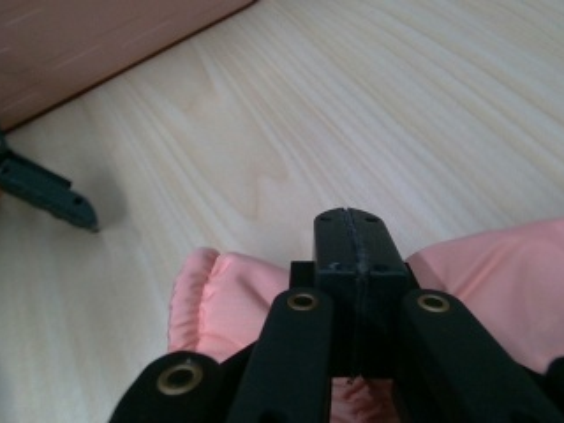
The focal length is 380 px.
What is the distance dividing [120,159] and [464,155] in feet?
0.55

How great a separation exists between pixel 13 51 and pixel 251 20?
0.419 ft

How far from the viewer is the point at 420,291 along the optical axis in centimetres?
7.7

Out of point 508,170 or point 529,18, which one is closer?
point 508,170

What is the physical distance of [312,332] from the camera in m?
0.07

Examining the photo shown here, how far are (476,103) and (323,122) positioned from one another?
72mm

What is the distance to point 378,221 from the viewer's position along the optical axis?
11.0 cm

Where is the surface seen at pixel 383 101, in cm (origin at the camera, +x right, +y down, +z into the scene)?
(5.0, -5.4, 18.5)

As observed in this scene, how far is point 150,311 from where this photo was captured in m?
0.16

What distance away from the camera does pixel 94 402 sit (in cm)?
14.3

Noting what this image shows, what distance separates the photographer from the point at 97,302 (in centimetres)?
16.3

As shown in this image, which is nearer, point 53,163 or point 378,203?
point 378,203

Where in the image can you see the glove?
[215,298]

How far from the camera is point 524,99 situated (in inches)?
6.67

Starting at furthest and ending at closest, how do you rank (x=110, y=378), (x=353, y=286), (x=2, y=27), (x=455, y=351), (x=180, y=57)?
(x=180, y=57), (x=2, y=27), (x=110, y=378), (x=353, y=286), (x=455, y=351)

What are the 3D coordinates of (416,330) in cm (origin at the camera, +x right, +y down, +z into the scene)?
(2.3, 2.1, 6.5)

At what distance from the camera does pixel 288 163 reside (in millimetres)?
178

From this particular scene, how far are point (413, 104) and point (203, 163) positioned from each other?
0.344 feet
